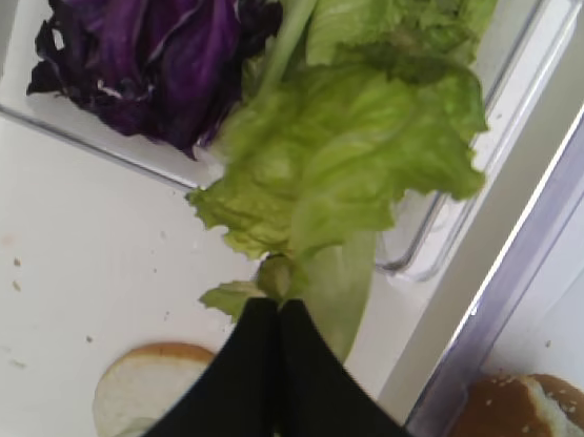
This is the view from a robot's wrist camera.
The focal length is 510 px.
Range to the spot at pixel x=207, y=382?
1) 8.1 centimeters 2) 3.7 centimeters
1
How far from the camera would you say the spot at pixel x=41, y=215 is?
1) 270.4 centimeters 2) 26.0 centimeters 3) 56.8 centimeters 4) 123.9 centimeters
2
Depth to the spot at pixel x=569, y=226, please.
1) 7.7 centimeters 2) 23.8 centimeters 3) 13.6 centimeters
2
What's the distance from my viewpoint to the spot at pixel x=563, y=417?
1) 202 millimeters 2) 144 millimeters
1
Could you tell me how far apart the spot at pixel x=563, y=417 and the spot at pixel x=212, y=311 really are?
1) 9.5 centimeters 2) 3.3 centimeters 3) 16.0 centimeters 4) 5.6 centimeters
3
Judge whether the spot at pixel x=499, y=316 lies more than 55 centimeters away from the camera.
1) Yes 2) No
2
